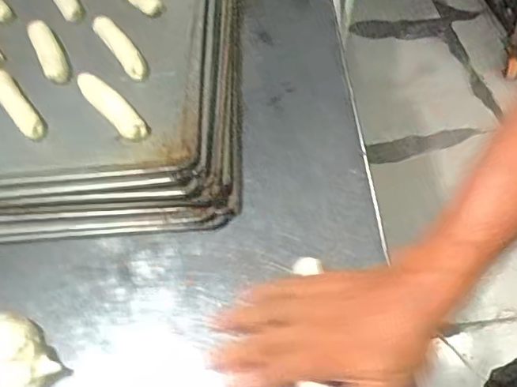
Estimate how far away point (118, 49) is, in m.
0.54
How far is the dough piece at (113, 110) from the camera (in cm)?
49.9
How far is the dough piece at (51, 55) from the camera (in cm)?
56.0
